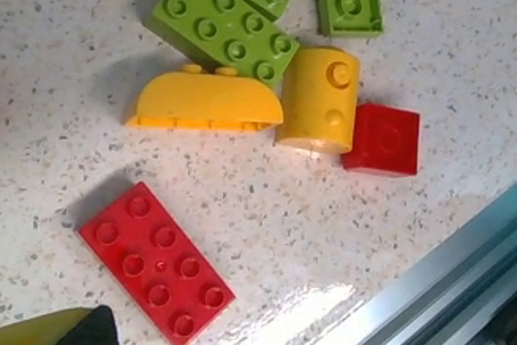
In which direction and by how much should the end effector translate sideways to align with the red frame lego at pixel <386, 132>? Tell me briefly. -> Around 3.0 cm right.
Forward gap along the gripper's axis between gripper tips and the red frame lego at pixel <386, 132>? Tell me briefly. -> 19.8 cm or so.
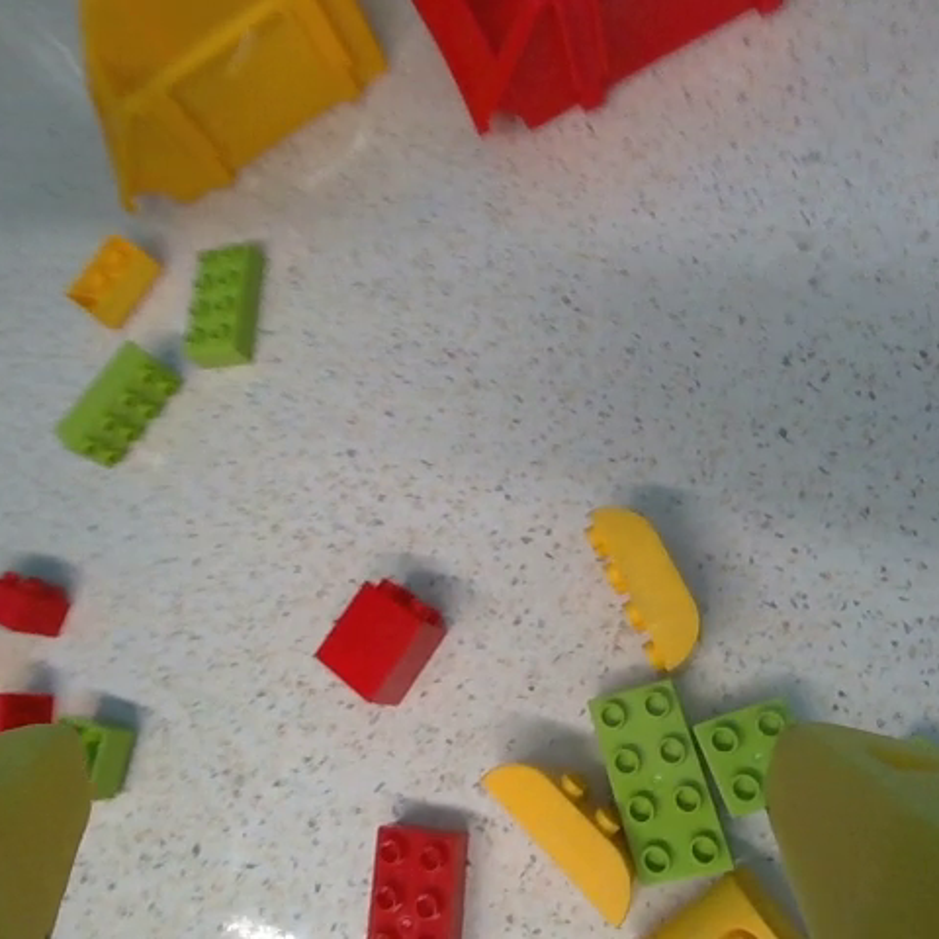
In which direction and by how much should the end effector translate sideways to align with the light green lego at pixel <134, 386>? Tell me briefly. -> Around 14.9 cm left.
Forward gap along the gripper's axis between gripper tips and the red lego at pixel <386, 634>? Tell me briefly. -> 17.6 cm or so.
